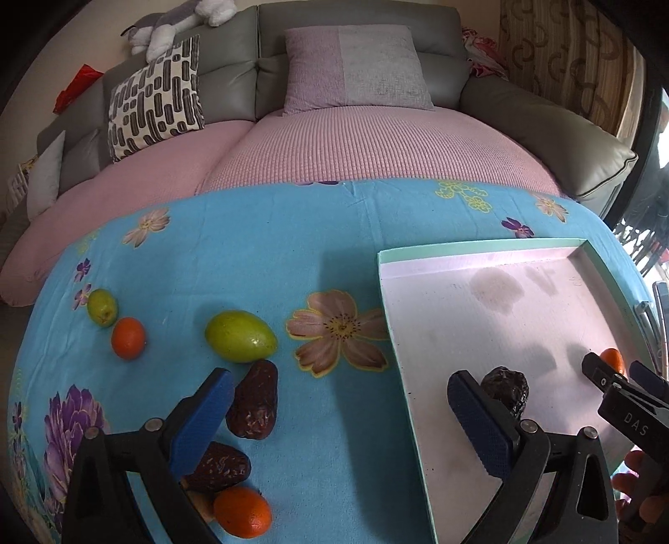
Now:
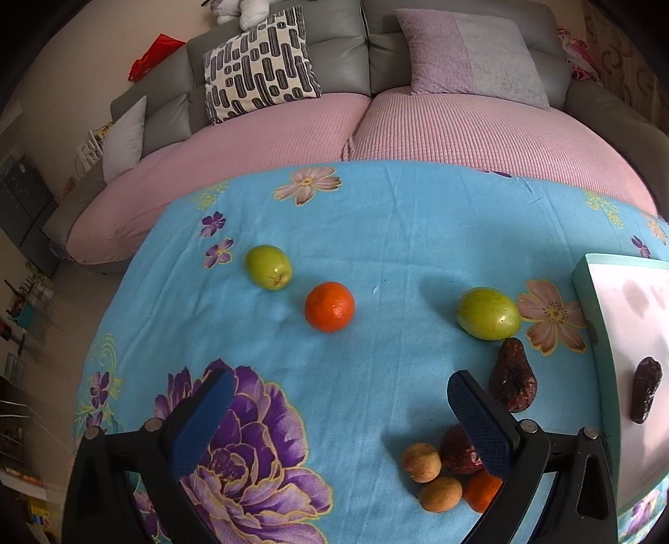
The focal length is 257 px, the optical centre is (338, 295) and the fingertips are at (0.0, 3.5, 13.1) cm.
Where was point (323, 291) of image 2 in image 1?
[120, 326]
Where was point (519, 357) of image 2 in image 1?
[256, 382]
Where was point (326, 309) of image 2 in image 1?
[122, 341]
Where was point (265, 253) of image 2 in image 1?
[96, 296]
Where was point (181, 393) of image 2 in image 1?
[56, 412]
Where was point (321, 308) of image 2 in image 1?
[118, 340]
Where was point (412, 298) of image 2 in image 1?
[187, 326]
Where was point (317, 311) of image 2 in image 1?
[117, 343]
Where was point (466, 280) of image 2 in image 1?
[237, 303]
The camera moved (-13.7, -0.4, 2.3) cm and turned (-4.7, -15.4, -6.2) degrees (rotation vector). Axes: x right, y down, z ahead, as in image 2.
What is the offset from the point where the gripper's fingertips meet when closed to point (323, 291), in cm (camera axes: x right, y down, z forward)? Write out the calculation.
Same point in image 1: (120, 326)
Lens distortion: too large to triangulate
Depth by eye ≈ 19.1 cm
Right of the camera = (x - centre x) × depth / focal length = (323 - 338) × 19.1 / 257 = -1.1 cm
Down from the camera = (y - centre y) × depth / focal length = (291 - 295) × 19.1 / 257 = -0.3 cm
From the fingertips = (right, down, depth) - fingertips = (-1.1, -0.3, 19.1) - (0.0, 3.5, 13.1) = (-1.1, -3.8, 6.0) cm
Between the fingers? no
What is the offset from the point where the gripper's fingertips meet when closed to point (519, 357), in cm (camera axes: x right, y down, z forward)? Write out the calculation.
Same point in image 1: (256, 382)
Lens distortion: too large to triangulate
Depth by eye ≈ 13.8 cm
Right of the camera ≈ 12.1 cm
Down from the camera ≈ 4.2 cm
From the fingertips = (right, down, depth) - fingertips = (12.1, 4.2, 13.8) - (0.0, 3.5, 13.1) = (12.1, 0.7, 0.7) cm
Between the fingers? no
